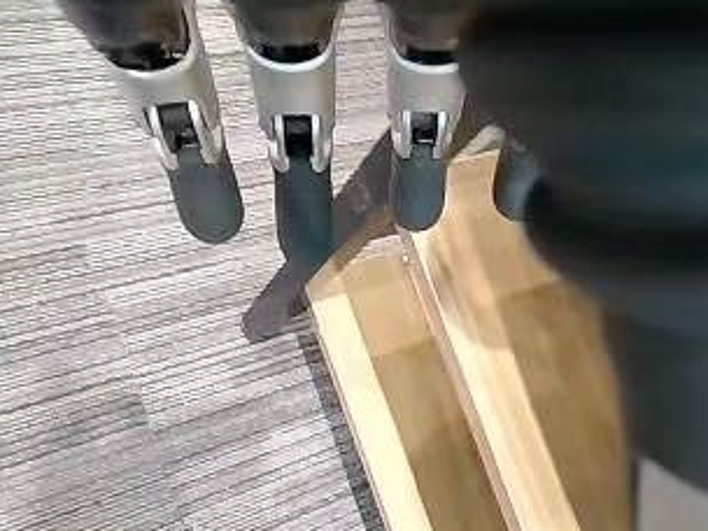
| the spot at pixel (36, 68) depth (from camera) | 574 mm |
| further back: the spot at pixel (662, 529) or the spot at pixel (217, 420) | the spot at pixel (217, 420) |
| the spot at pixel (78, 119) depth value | 573 mm |
